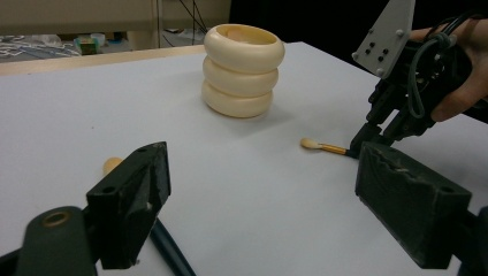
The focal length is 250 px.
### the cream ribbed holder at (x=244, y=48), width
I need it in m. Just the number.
0.095

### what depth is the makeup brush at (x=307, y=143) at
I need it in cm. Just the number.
31.0

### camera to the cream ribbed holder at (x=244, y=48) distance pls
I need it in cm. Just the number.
28.0

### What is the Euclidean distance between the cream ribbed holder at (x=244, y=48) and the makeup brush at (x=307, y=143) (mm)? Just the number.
136

